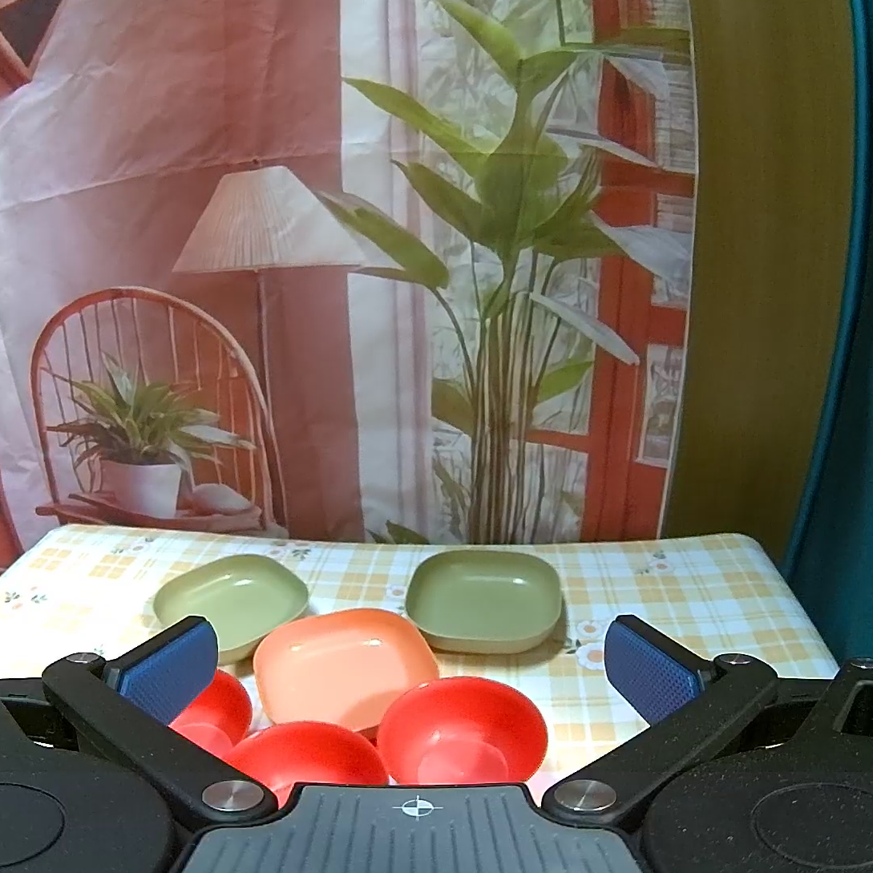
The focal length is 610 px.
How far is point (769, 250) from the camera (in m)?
0.575
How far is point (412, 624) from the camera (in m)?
0.523
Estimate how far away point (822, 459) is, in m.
0.669
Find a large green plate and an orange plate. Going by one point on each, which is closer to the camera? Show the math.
Large green plate: at (471, 600), depth ≈ 60.1 cm
Orange plate: at (342, 666), depth ≈ 51.9 cm
Compare the depths: 51.9 < 60.1
Closer to the camera: orange plate
